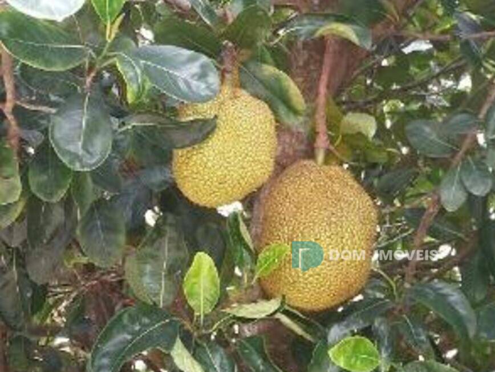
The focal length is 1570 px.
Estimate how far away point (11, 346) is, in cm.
290.1
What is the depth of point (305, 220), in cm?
265.3
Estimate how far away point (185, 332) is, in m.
2.531
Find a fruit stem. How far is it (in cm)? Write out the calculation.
Location: (324, 103)
Endpoints: (319, 162), (329, 36)
Span in pixels = √((329 - 319)² + (162 - 36)²) = 126 px
Actual span ≈ 22.5 cm
Depth = focal length · actual span / span in pixels = 1570 · 22.5 / 126 = 280.4 cm
